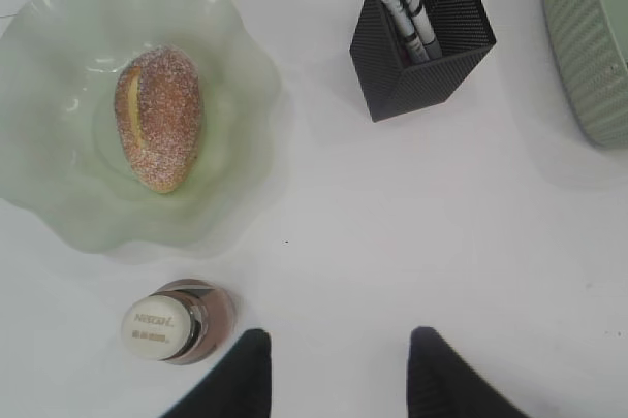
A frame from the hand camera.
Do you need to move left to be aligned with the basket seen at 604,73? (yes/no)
no
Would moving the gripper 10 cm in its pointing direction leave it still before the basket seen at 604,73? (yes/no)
yes
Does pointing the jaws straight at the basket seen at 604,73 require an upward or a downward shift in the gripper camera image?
up
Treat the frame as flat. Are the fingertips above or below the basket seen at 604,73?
below
